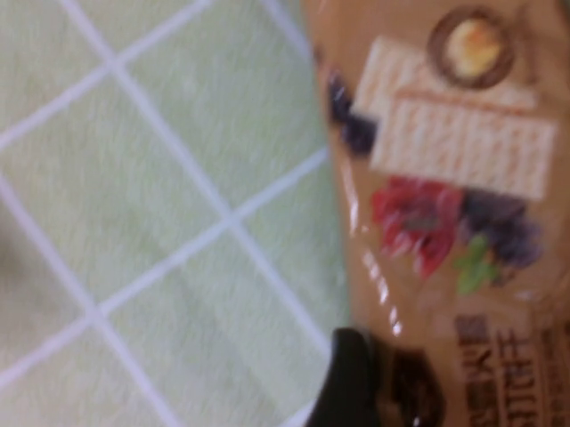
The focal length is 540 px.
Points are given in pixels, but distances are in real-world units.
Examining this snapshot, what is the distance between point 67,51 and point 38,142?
2.4 cm

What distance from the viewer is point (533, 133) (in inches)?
3.88

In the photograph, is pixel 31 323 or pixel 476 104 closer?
pixel 476 104

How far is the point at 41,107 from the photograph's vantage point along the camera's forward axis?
13.3 cm

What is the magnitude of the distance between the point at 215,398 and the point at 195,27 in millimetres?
90

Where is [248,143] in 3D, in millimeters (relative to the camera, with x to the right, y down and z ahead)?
(-8, -20, 132)

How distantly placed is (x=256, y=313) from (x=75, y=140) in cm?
6.1

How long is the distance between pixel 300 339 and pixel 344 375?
3.6 centimetres

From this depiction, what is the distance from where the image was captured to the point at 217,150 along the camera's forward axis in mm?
132

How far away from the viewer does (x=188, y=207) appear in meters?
0.131

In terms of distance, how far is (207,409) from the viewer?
0.128 metres

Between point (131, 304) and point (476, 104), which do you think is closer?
point (476, 104)

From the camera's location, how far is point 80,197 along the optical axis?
131mm

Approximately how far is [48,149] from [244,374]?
7.2 centimetres

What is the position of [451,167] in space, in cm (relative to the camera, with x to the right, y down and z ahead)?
(3.1, -1.1, 10.0)

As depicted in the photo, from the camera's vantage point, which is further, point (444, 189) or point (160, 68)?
point (160, 68)

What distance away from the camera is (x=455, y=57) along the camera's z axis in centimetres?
10.0

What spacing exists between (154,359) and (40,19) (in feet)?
0.289

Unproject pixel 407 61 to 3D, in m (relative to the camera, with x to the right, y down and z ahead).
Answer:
(0.023, -0.031, 0.102)

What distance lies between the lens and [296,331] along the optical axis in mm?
129

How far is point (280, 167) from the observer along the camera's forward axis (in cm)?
13.1
